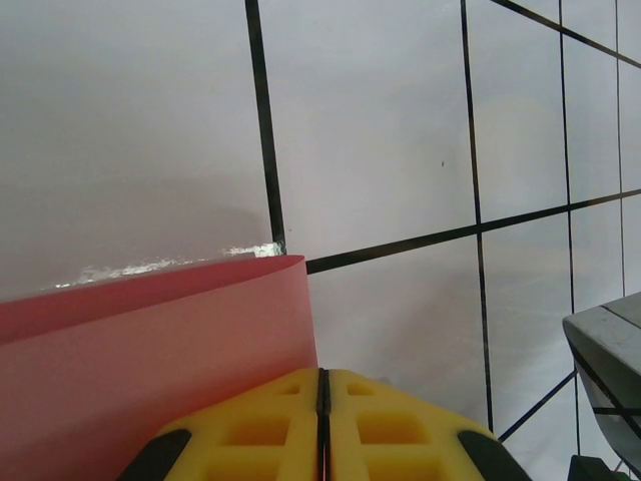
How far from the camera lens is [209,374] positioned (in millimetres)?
81

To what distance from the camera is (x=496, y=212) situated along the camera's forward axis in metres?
0.178

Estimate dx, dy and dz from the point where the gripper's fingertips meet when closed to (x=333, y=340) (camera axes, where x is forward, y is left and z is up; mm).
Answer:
(25, -3, 5)

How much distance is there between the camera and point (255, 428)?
2.80 inches

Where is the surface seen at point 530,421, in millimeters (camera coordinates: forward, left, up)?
(203, -109, -92)

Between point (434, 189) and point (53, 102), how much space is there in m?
0.120

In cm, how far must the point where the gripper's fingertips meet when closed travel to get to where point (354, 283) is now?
3.8

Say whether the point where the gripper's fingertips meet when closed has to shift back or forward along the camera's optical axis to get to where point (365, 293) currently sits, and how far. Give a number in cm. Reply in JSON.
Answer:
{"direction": "forward", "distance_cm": 3.3}

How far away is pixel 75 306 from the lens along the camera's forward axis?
75 millimetres

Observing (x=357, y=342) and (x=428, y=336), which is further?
(x=428, y=336)

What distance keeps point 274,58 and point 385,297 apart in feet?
0.263

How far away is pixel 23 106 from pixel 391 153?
3.94 inches

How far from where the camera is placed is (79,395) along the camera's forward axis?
6.8 centimetres

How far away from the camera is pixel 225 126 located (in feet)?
0.317

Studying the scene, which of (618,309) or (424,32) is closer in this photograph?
(618,309)

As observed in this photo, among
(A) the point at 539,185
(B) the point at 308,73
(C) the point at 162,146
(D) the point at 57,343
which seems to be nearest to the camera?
(D) the point at 57,343

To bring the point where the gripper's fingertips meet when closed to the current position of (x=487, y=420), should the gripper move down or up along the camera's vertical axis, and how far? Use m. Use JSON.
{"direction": "down", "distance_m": 0.045}

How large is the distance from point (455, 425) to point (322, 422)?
23 millimetres

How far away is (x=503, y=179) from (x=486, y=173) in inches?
0.60

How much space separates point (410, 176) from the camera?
14.0 centimetres

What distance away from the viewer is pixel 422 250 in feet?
0.476

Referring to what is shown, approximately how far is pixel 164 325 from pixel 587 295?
26.7cm

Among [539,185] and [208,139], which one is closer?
[208,139]

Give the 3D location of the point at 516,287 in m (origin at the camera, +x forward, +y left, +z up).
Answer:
(0.191, -0.096, -0.021)

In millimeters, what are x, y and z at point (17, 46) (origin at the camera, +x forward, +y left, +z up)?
(71, 55, 36)

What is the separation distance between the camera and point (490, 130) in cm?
17.4

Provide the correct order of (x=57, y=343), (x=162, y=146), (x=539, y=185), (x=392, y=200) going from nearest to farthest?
1. (x=57, y=343)
2. (x=162, y=146)
3. (x=392, y=200)
4. (x=539, y=185)
